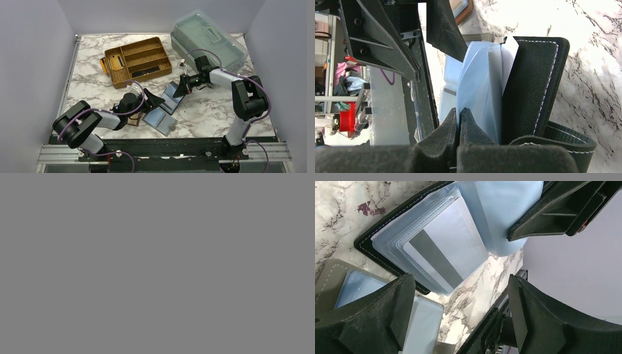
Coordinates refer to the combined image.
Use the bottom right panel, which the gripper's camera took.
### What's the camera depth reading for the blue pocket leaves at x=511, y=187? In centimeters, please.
16.1

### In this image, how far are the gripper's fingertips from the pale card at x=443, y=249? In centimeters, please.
3.3

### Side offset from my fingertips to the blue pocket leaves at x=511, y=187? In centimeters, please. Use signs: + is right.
3.6

